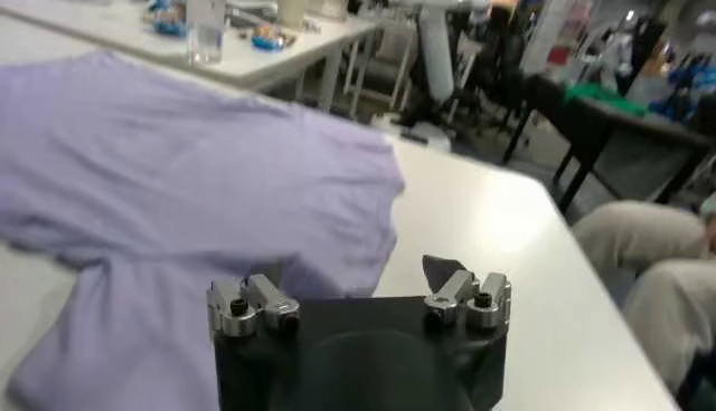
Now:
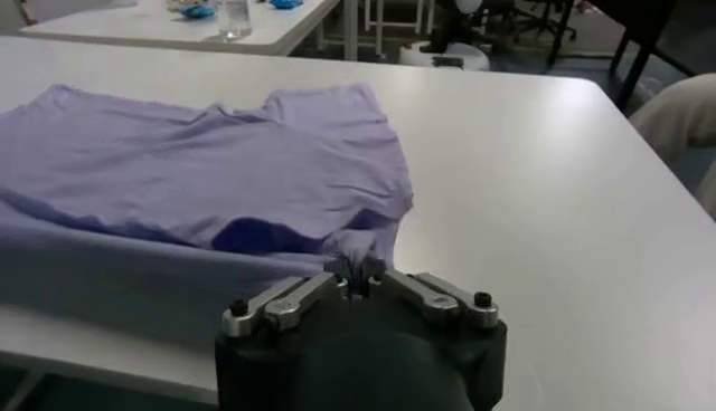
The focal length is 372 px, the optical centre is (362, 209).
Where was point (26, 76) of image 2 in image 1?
out of view
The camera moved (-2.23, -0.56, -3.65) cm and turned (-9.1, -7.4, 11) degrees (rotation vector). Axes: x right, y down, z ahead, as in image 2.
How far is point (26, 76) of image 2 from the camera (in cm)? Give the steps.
Same point in image 1: out of view, so can't triangulate
Depth by eye ≈ 61.7 cm
